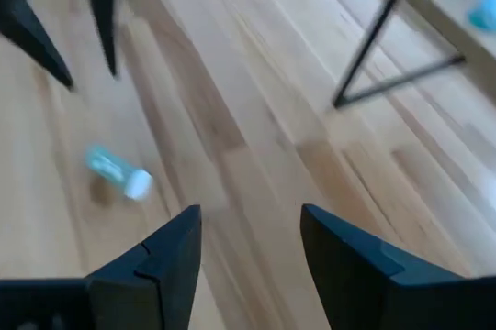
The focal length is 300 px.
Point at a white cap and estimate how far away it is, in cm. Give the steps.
Pixel: (140, 183)
Endpoints: (132, 198), (145, 171)
Apparent size = sqrt((145 - 132)^2 + (198 - 171)^2) = 30 px
Actual size: about 2.7 cm
Depth = focal length * actual size / apparent size = 300 * 2.7 / 30 = 27.0 cm
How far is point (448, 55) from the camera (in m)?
0.39
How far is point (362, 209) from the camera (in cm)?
28.7
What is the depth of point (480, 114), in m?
0.35
